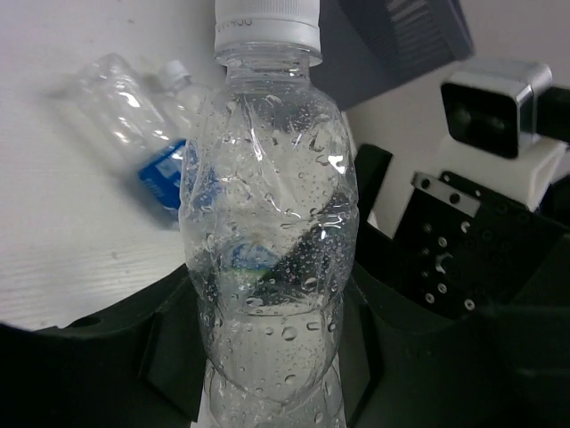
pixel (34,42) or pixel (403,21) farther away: Pixel (403,21)
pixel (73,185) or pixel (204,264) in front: Pixel (204,264)
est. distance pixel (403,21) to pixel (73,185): 397 millimeters
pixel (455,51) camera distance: 441 millimeters
